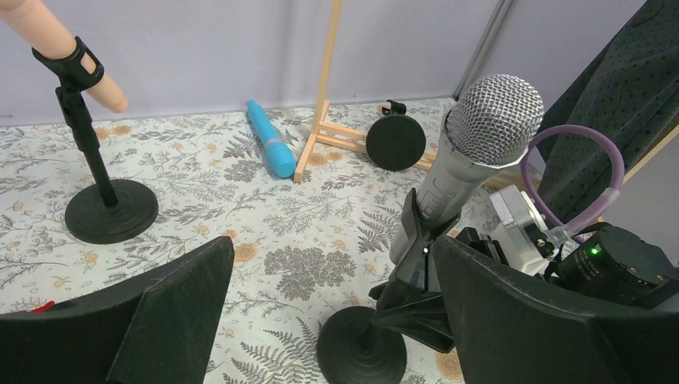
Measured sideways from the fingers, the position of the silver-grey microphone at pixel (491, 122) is 3.1 inches to the right.
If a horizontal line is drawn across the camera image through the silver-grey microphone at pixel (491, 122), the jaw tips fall below it.
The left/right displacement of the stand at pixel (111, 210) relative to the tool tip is 12.3 inches to the left.
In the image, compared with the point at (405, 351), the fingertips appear higher.
